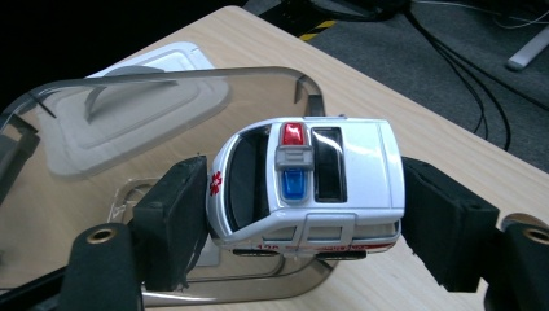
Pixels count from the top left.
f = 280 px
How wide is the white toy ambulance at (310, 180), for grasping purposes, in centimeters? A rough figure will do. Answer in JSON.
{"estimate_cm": 6}
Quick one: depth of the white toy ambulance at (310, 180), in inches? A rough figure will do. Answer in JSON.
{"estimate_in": 3}
